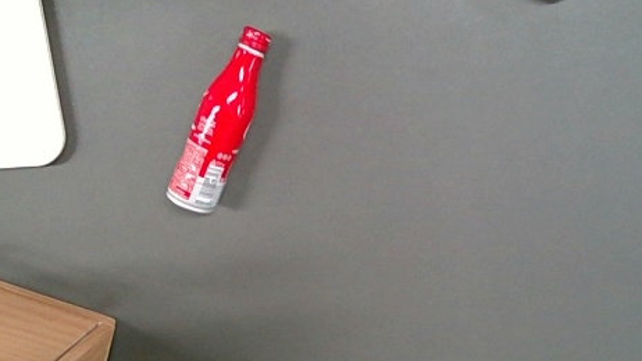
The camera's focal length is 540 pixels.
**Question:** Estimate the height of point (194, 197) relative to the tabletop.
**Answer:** 0.048m

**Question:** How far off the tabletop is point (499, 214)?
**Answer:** 0.000m

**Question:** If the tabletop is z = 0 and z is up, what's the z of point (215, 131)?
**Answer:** 0.049m

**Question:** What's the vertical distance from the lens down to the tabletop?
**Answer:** 0.559m

